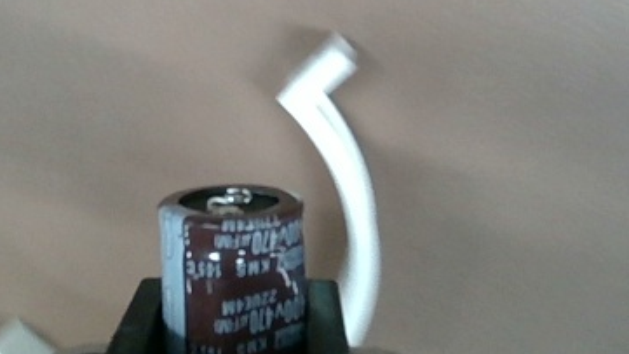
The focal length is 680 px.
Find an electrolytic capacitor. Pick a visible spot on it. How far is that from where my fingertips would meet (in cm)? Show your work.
Where the fingertips would meet: at (236, 341), depth ≈ 16.4 cm
Electrolytic capacitor: at (232, 295), depth ≈ 12.7 cm
Ahead = object depth - fingertip depth = 12.7 - 16.4 = -3.7 cm
Right of the fingertips ≈ 0.2 cm
Down from the fingertips ≈ -2.3 cm
Total distance = √(ahead² + right² + down²) = √((-3.7)² + 0.2² + (-2.3)²) = 4.4 cm
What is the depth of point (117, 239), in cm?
26.1
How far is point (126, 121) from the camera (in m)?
0.249
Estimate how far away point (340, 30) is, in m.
0.234
